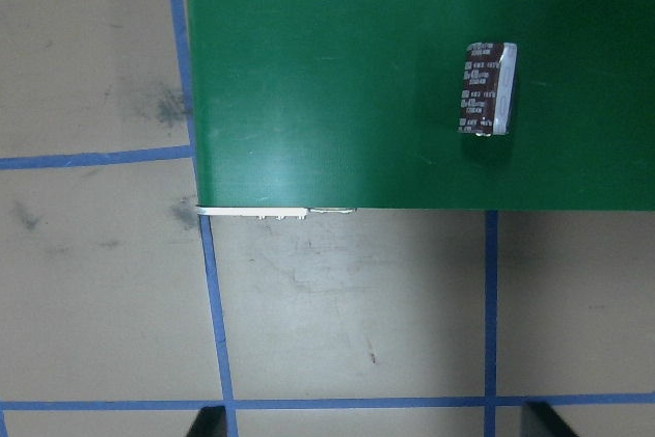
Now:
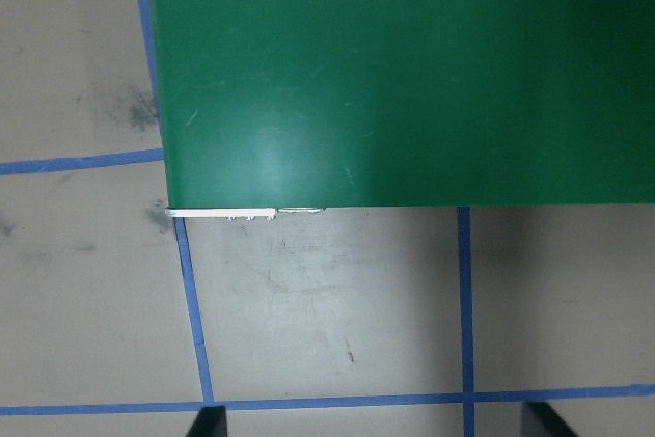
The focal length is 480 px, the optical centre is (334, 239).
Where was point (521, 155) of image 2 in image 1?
[557, 159]
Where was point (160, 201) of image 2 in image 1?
[186, 198]
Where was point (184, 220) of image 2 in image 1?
[209, 218]
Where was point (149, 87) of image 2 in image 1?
[179, 84]
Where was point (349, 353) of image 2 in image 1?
[371, 354]
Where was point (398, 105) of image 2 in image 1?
[434, 107]
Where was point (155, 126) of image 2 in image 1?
[183, 122]
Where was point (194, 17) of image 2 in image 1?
[231, 14]
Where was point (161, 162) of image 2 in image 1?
[188, 159]
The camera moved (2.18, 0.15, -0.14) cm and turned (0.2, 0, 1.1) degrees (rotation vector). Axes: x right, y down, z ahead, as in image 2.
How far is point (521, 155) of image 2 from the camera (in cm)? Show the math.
In image 1: (557, 159)
Lens distortion: small
Without the rotation = (557, 159) rotated by (-0.2, 0, -1.1) degrees = (555, 156)
Disparity in x = 555 − 521 = 34 px
Pixels from centre = 555 − 334 = 221 px
Depth = (focal length × move right − pixels from centre × move ahead) / disparity = (480 × 2.18 − 221 × (-0.14)) / 34 = (1046.4 − (-30.94)) / 34 = 1077.34 / 34 = 31.7 cm
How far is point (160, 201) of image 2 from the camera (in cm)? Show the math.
In image 1: (186, 198)
Lens distortion: small
Without the rotation = (186, 198) rotated by (-0.2, 0, -1.1) degrees = (185, 203)
Disparity in x = 185 − 160 = 25 px
Pixels from centre = 185 − 334 = -149 px
Depth = (focal length × move right − pixels from centre × move ahead) / disparity = (480 × 2.18 − (-149) × (-0.14)) / 25 = (1046.4 − 20.86) / 25 = 1025.54 / 25 = 41.0 cm
